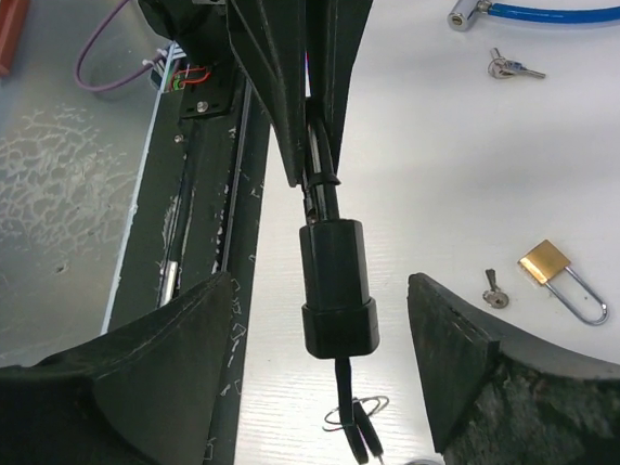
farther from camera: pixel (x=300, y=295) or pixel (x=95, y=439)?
pixel (x=300, y=295)
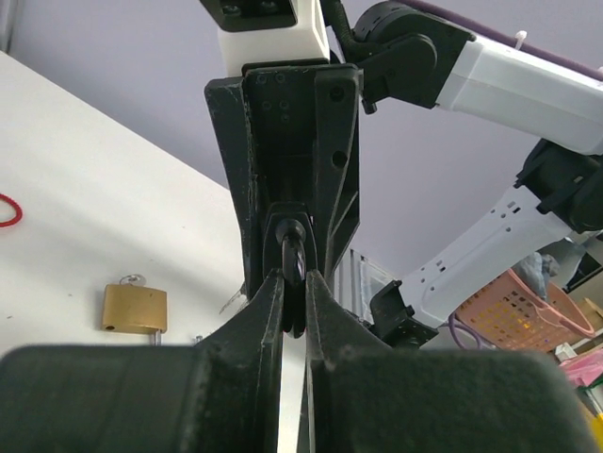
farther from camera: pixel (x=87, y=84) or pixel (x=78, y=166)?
pixel (x=87, y=84)
